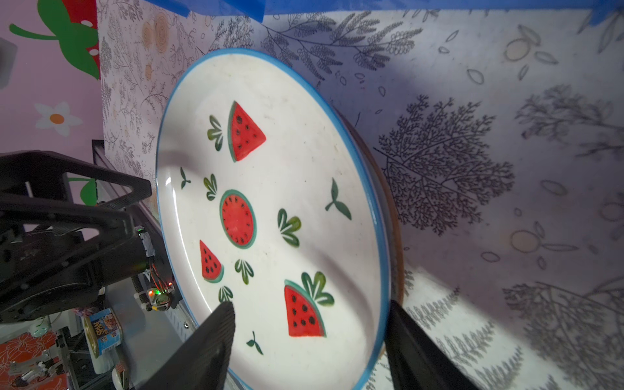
If the bare floral-printed table cover @ x=479, y=99 gets towed away from the middle of the image, which side goes last, right or left?
Answer:
left
If the bare floral-printed table cover @ x=479, y=99 swapped spots with whatever lies at the centre of the frame, would the centre item head left or right?
Answer:
right
